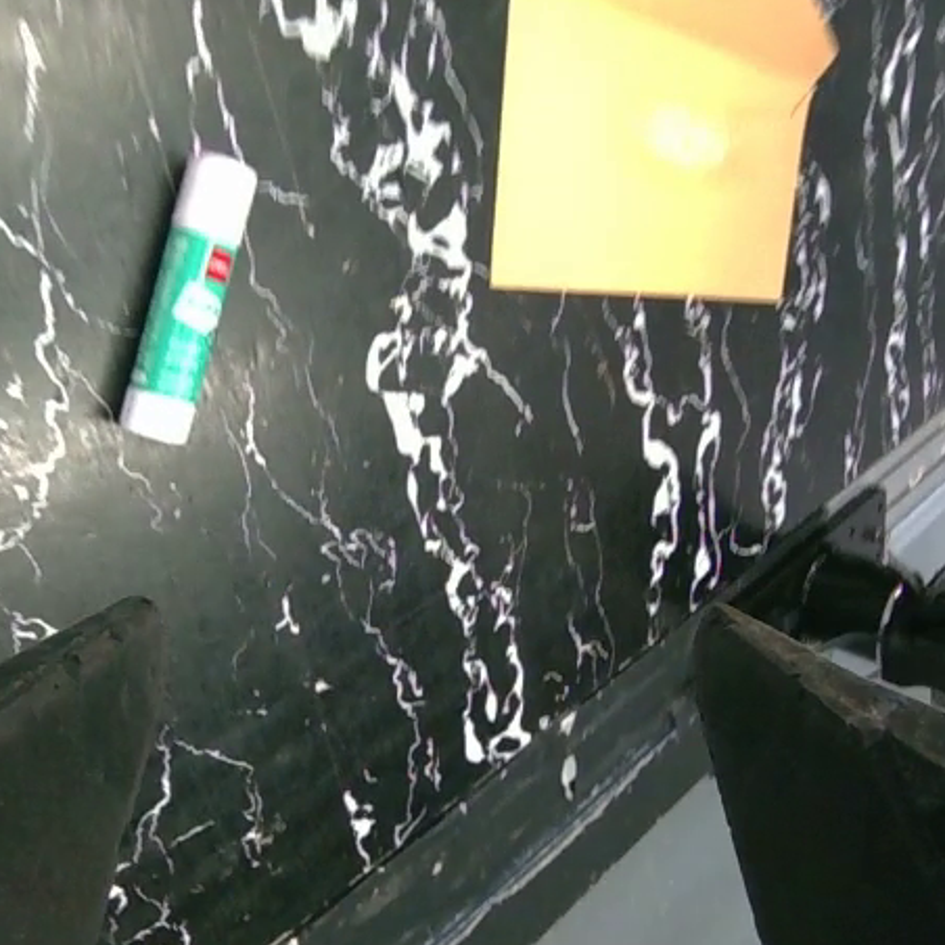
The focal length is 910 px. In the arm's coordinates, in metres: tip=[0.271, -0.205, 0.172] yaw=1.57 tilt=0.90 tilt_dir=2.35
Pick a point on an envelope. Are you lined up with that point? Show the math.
Envelope: at (661, 82)
Where the gripper would land if lowered vertically: (68, 449)
Offset right in the picture ≈ 0.268 m
Offset up in the picture ≈ 0.123 m
Picture right, in the arm's axes = (cos(yaw), sin(yaw)) = (cos(1.57), sin(1.57)) = (0.001, 1.000)
Picture up, in the arm's axes = (-sin(yaw), cos(yaw)) = (-1.000, 0.001)
Move = offset right × picture right + offset up × picture up = 0.268 × (0.001, 1.000) + 0.123 × (-1.000, 0.001) = (-0.123, 0.268) m
Goal = tip + move = (0.271, -0.205) + (-0.123, 0.268) = (0.148, 0.063) m
Length of the move = √((-0.123)² + 0.268²) = 0.295 m
Lined up (within 0.02 m)? 0.295 ≥ 0.02, so no
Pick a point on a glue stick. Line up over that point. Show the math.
Glue stick: at (212, 208)
Where the gripper would land if lowered vertically: (68, 449)
Offset right in the picture ≈ 0.041 m
Offset up in the picture ≈ 0.067 m
Picture right, in the arm's axes = (cos(yaw), sin(yaw)) = (cos(1.57), sin(1.57)) = (0.001, 1.000)
Picture up, in the arm's axes = (-sin(yaw), cos(yaw)) = (-1.000, 0.001)
Move = offset right × picture right + offset up × picture up = 0.041 × (0.001, 1.000) + 0.067 × (-1.000, 0.001) = (-0.067, 0.041) m
Goal = tip + move = (0.271, -0.205) + (-0.067, 0.041) = (0.204, -0.164) m
Length of the move = √((-0.067)² + 0.041²) = 0.079 m
Lined up before moving (within 0.02 m)? 0.079 ≥ 0.02, so no
